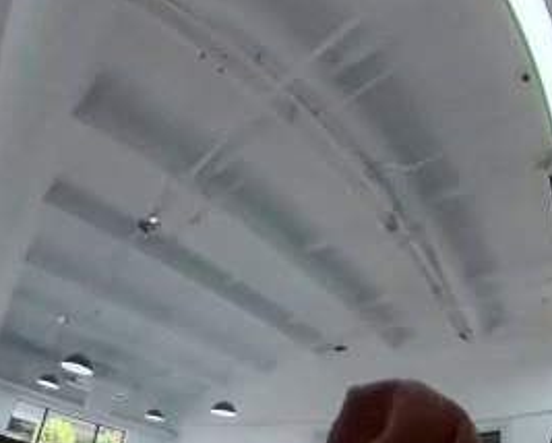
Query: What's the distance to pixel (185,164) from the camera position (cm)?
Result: 317
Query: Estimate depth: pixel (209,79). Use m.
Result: 2.57
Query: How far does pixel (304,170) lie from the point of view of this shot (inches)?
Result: 126
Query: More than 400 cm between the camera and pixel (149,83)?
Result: no
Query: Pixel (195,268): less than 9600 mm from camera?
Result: yes
